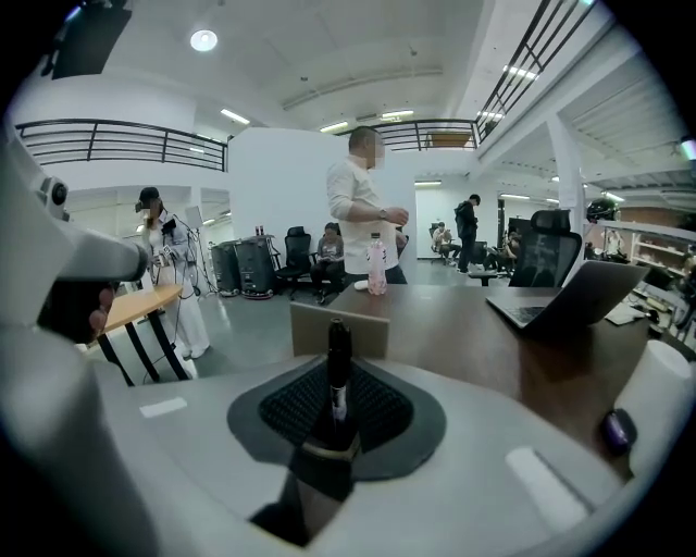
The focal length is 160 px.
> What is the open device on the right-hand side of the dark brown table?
A laptop
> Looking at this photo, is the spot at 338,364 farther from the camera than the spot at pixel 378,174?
Nope
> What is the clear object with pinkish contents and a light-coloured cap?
It is a plastic drink bottle.
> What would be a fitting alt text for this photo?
Fisheye view from a robot of a busy indoor workspace with several people, desks and a balcony railing overhead.
